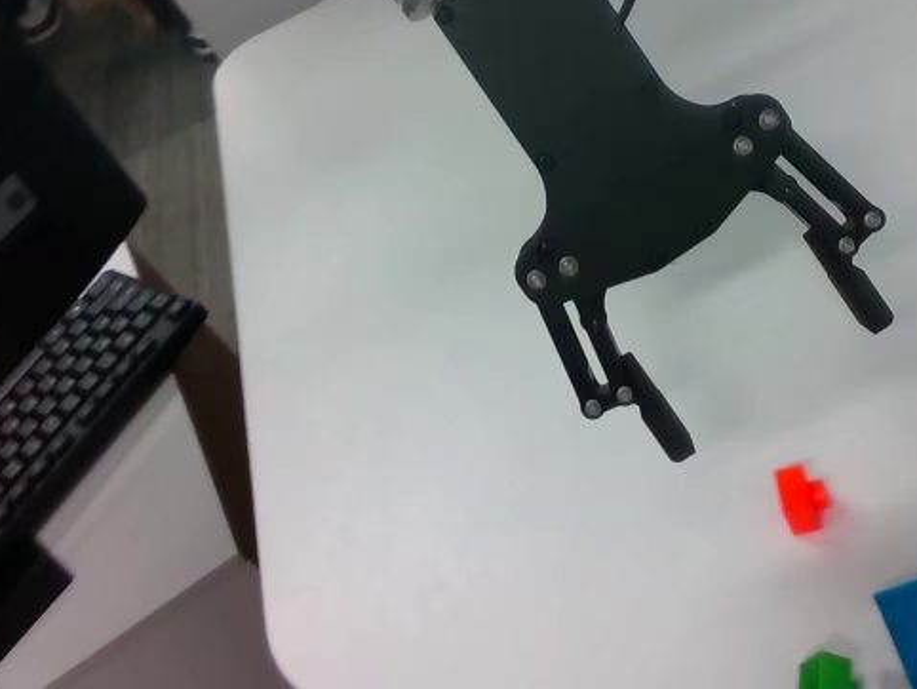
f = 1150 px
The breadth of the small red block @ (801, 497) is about 1.6 cm.
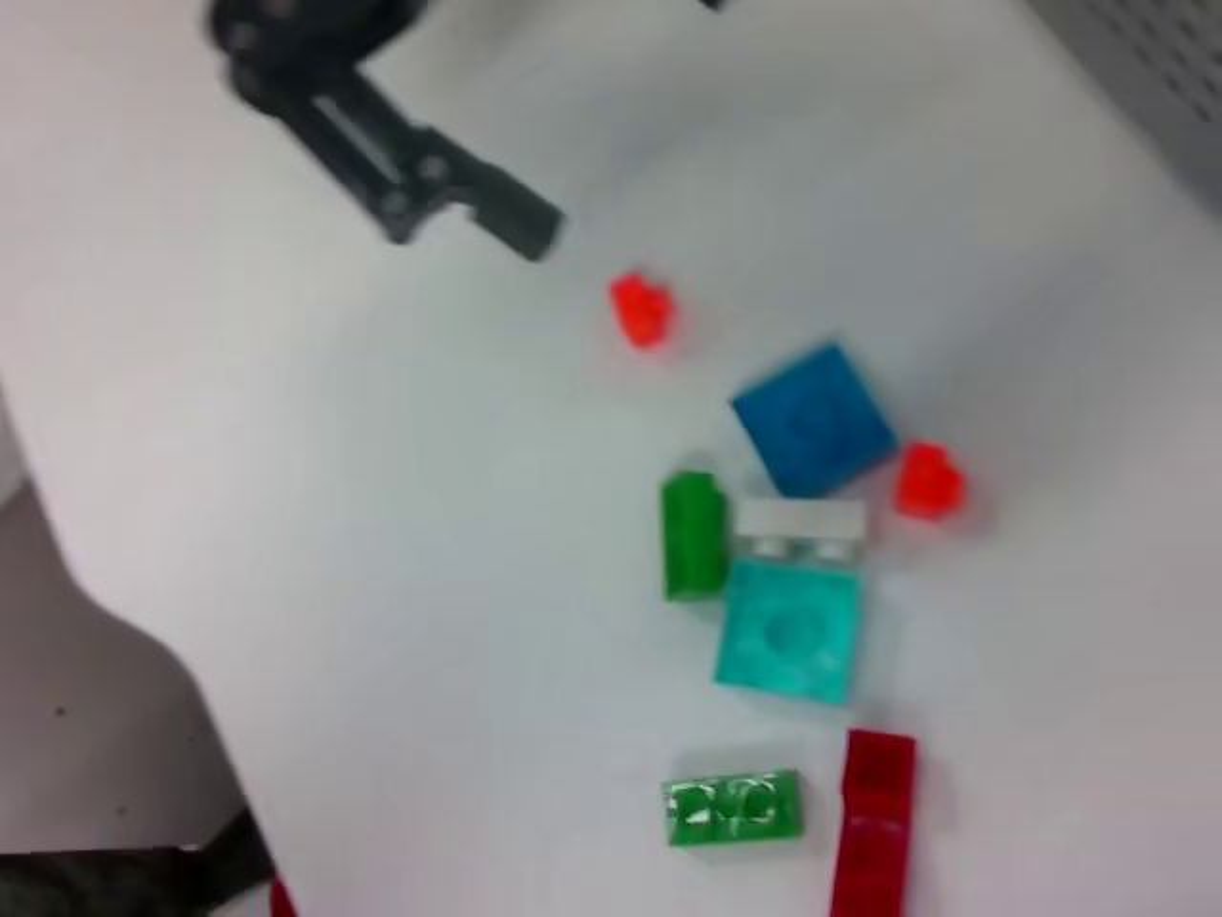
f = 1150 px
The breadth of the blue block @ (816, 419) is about 3.2 cm.
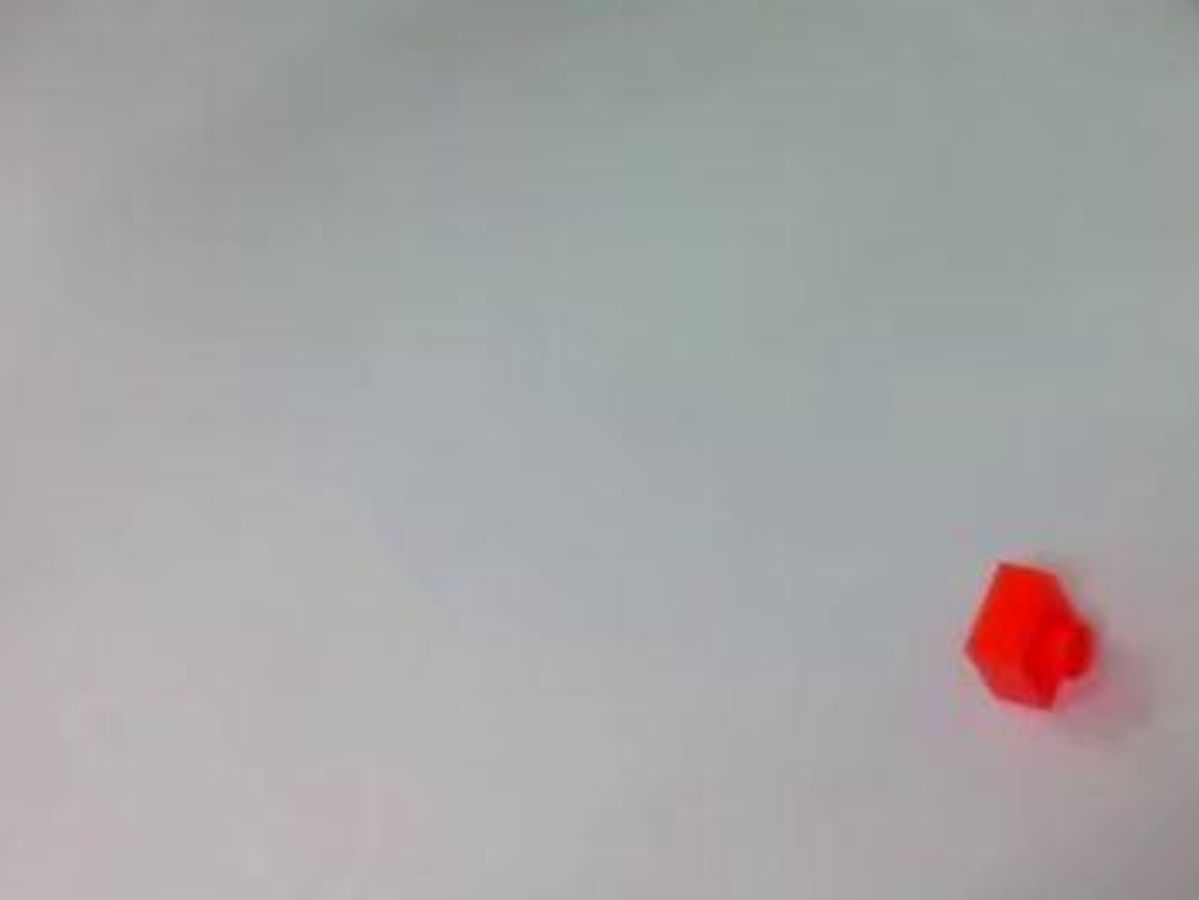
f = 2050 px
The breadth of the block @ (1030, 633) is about 1.8 cm.
